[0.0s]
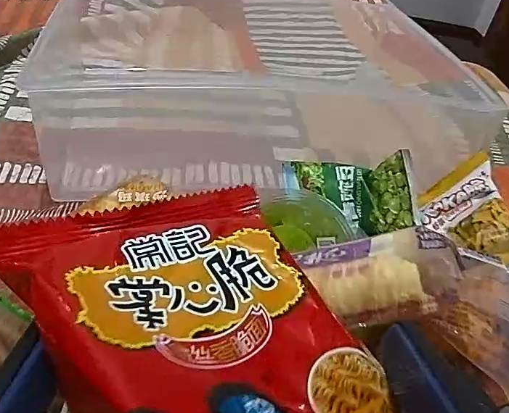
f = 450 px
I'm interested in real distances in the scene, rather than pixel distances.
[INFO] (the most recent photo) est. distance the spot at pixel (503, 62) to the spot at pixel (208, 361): 242.2 cm.
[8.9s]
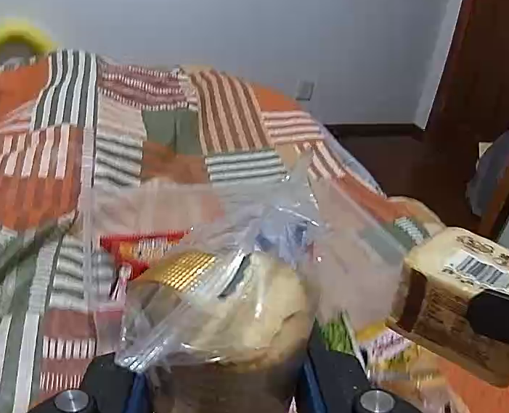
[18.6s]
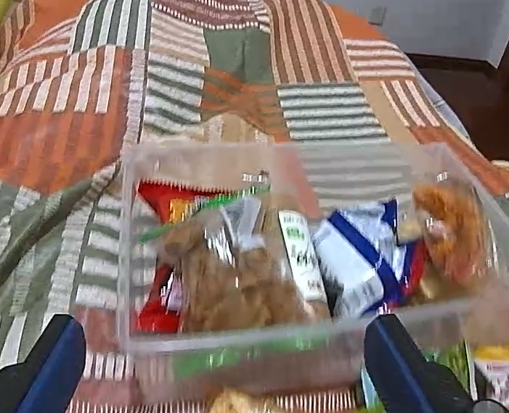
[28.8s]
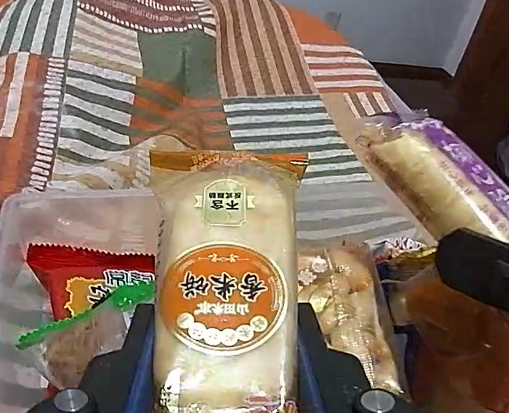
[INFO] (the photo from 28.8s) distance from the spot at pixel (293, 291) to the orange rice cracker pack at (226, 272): 1.8 cm.
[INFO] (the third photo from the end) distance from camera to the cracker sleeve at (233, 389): 8.6 cm.
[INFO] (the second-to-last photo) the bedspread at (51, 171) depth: 33.8 cm.
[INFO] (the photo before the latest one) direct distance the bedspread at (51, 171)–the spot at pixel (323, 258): 22.6 cm.
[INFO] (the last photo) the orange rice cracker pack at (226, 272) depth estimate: 11.1 cm.
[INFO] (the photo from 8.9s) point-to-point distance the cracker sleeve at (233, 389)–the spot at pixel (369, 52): 220.6 cm.
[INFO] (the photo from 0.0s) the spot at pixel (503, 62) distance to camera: 197.6 cm.
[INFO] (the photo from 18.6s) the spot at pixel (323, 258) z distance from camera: 27.5 cm.
